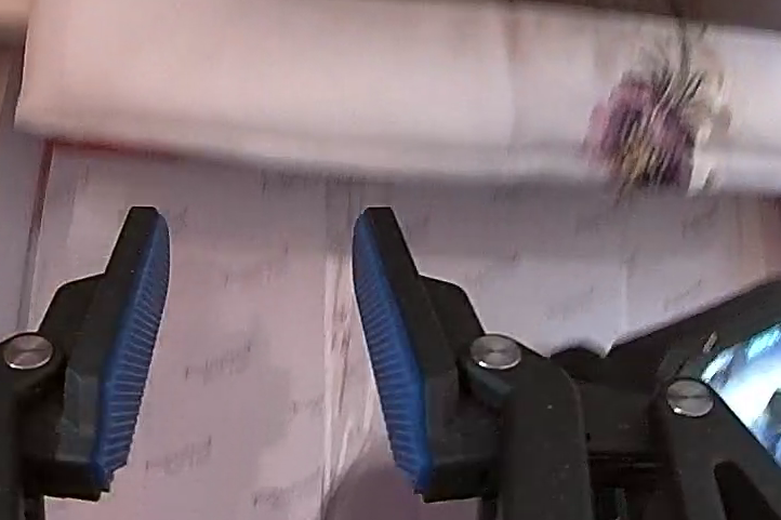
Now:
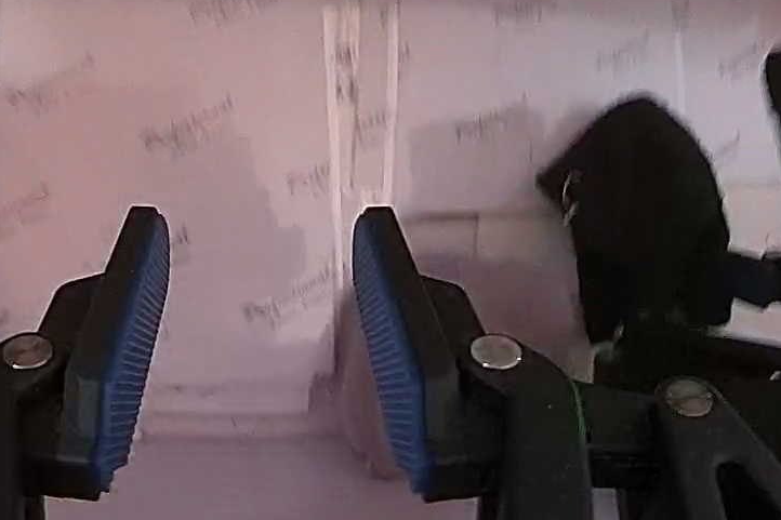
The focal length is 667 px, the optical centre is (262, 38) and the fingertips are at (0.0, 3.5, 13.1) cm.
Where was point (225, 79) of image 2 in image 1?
[247, 329]
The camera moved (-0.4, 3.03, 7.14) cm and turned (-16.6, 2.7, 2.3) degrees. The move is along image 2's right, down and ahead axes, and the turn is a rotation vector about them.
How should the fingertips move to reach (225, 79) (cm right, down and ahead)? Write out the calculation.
Same point in image 1: (247, 329)
Lens distortion: too large to triangulate
Estimated depth ≈ 22.1 cm
Right of the camera = (x - centre x) × depth / focal length = (225 - 262) × 22.1 / 667 = -1.2 cm
Down from the camera = (y - centre y) × depth / focal length = (79 - 38) × 22.1 / 667 = 1.4 cm
From the fingertips = (right, down, depth) - fingertips = (-1.2, 1.4, 22.1) - (0.0, 3.5, 13.1) = (-1.2, -2.1, 9.0) cm
Is that point where the fingertips would close? no
